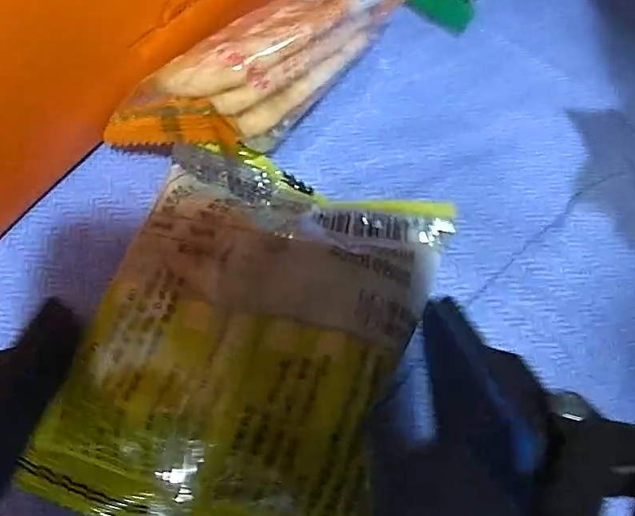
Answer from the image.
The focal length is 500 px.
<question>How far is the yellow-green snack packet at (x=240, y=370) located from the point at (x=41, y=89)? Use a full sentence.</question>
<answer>The real-world distance between the yellow-green snack packet at (x=240, y=370) and the point at (x=41, y=89) is approximately 82 millimeters.</answer>
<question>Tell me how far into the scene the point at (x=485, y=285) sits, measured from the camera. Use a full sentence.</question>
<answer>Looking through the camera, the point at (x=485, y=285) is about 135 millimeters away.</answer>
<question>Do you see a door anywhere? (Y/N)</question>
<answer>N</answer>
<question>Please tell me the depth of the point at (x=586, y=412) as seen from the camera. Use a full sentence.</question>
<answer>From the viewpoint of this photo, the point at (x=586, y=412) is 75 millimeters away.</answer>
